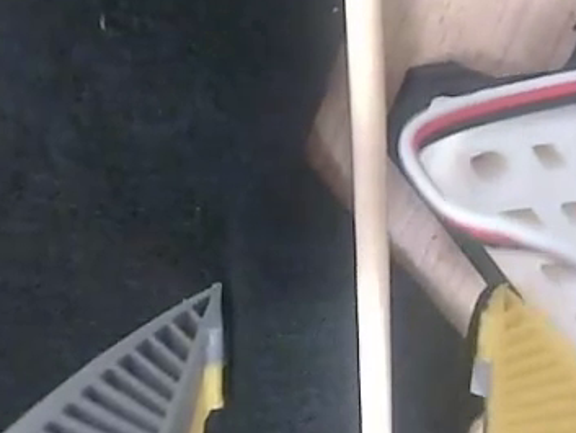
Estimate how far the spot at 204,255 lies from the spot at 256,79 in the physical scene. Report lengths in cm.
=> The spot at 256,79 and the spot at 204,255 are 3.4 centimetres apart.
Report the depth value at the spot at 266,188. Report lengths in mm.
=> The camera is separated from the spot at 266,188 by 130 millimetres.
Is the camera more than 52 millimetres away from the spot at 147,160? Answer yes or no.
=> yes
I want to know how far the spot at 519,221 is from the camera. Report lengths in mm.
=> The distance between the lens and the spot at 519,221 is 112 millimetres.
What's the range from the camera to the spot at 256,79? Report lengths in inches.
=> In this image, the depth of the spot at 256,79 is roughly 4.8 inches.
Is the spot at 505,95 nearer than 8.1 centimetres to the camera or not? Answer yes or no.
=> no
